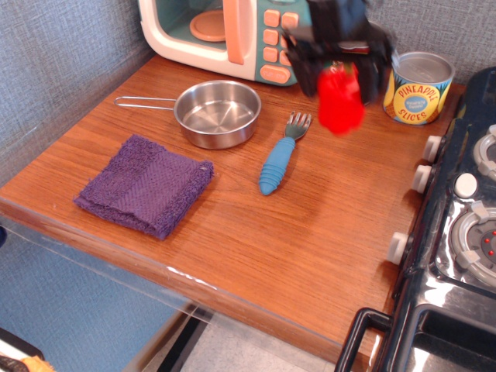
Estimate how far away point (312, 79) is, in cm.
43.8
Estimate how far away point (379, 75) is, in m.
0.389
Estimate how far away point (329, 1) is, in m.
0.358
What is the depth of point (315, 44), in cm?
42.5
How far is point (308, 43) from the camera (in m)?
0.424
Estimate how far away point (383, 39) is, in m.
0.367
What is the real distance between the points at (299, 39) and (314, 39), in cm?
2.9
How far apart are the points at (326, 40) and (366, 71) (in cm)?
4.2
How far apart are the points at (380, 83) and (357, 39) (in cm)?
5.6
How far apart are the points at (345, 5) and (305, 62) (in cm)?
6.6
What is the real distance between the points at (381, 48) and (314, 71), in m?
0.074
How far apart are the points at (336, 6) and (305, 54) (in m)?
0.064
